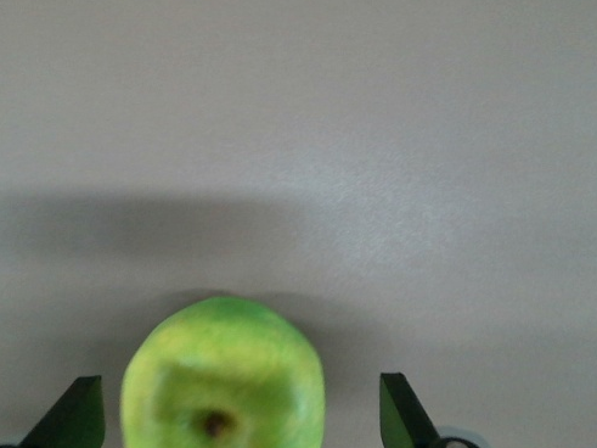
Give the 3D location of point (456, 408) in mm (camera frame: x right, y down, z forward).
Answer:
(78, 91, 238)

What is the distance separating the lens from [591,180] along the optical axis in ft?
0.79

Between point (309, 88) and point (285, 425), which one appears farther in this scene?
point (309, 88)

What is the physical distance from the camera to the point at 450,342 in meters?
0.24

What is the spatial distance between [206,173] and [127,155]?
4.0 cm

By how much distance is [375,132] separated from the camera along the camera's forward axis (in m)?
0.23

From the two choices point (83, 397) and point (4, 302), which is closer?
point (83, 397)

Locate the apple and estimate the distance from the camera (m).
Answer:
(224, 406), 0.166 m

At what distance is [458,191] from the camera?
9.36 inches

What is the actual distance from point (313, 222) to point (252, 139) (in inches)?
1.99

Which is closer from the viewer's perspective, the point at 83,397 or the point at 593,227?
the point at 83,397

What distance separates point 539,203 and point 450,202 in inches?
1.77

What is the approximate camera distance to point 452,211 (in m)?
0.24

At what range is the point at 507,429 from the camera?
0.786 feet

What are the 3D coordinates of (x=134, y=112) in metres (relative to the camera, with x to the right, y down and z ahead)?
(-0.081, -0.055, 0.227)

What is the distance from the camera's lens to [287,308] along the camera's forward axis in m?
0.23

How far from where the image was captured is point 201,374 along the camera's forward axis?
0.546ft

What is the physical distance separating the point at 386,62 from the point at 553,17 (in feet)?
0.29
